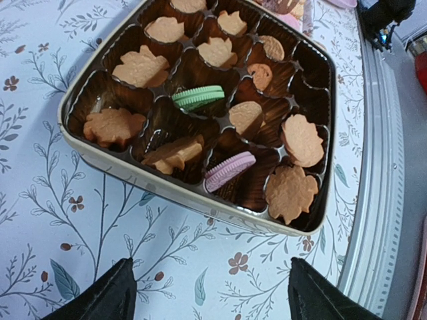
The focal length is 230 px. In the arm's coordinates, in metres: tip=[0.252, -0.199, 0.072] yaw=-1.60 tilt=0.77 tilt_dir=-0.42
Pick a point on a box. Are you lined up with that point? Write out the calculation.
Box: pixel (167, 183)
Spot straight below the gripper: (179, 249)
Offset right in the image ≈ -0.018 m
Offset up in the image ≈ 0.041 m
Image right, in the arm's axes = (cos(yaw), sin(yaw)) = (cos(-1.60), sin(-1.60)) = (-0.029, -1.000)
Image up, in the arm's axes = (-sin(yaw), cos(yaw)) = (1.000, -0.029)
Move = offset right × image right + offset up × image up = -0.018 × (-0.029, -1.000) + 0.041 × (1.000, -0.029) = (0.042, 0.017) m
Goal = tip + move = (0.252, -0.199) + (0.042, 0.017) = (0.294, -0.182) m
Length of the move = √(0.042² + 0.017²) = 0.045 m
Lined up (within 0.02 m)? 0.045 ≥ 0.02, so no
